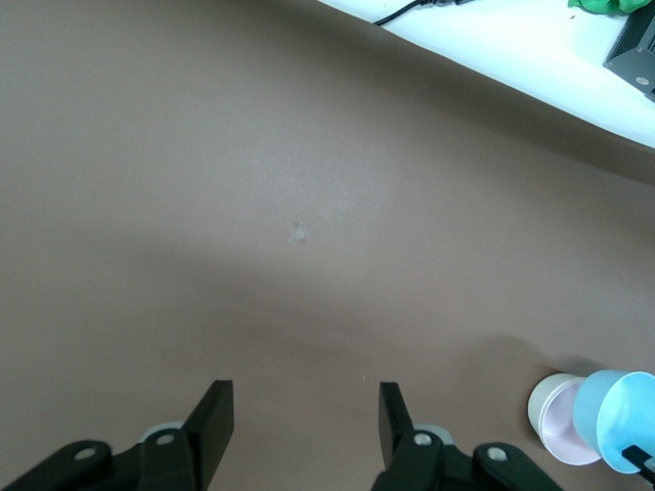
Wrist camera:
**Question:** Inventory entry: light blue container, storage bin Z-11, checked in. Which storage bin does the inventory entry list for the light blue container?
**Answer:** Bin Z-11

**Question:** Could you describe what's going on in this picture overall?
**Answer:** Two black gripper fingers reach in from the bottom over a mostly bare, brownish-beige surface. A light blue container and a white one with a pale pinkish inside sit together at the lower right. Along the top right is a bright white area with a black cable, a grey vented box and something green.

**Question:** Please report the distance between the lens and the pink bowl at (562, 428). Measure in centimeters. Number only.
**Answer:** 54.5

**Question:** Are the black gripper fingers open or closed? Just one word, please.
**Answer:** Open

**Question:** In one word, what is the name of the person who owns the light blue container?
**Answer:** Unknown

